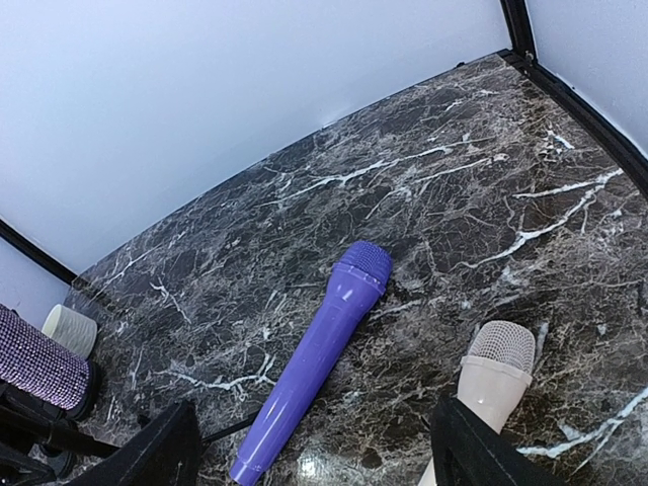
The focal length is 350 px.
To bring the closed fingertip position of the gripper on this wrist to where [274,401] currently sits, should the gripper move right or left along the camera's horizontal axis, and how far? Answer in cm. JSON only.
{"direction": "left", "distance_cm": 3.2}

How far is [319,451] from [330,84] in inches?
19.33

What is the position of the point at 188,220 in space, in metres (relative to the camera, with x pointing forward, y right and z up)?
(0.589, -0.224, 0.041)

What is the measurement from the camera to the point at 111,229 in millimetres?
721

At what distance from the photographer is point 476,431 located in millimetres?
69

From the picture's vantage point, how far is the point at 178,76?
47.7 centimetres

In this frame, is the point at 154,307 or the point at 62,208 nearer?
the point at 154,307

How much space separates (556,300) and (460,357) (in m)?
0.087

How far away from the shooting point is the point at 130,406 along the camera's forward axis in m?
0.389

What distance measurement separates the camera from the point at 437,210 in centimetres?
32.4

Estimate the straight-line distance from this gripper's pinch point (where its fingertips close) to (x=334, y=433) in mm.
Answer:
184

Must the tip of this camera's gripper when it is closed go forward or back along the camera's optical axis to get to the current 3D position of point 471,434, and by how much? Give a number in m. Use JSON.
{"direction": "back", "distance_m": 0.025}

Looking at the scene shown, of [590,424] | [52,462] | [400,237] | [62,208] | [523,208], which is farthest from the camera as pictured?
[62,208]

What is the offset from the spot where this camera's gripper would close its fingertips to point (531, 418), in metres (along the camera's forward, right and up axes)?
(0.087, 0.144, -0.065)

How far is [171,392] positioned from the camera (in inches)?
14.41

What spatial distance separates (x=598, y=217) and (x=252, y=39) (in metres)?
0.486

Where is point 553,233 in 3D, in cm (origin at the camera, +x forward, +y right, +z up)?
(24.4, 20.0, 0.9)

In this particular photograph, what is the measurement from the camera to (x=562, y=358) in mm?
190

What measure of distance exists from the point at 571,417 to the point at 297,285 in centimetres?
28.2

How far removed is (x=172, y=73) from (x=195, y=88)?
47 millimetres

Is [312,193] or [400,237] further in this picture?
[312,193]

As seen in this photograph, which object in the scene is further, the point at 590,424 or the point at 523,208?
the point at 523,208

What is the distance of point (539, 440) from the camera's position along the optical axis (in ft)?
0.553

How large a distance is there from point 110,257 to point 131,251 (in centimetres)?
10.9

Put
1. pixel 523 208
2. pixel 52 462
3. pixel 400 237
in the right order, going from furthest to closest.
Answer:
1. pixel 52 462
2. pixel 400 237
3. pixel 523 208

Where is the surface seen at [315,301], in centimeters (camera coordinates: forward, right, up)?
(33.9, 0.1, -5.7)

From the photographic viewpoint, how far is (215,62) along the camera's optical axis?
0.467 meters
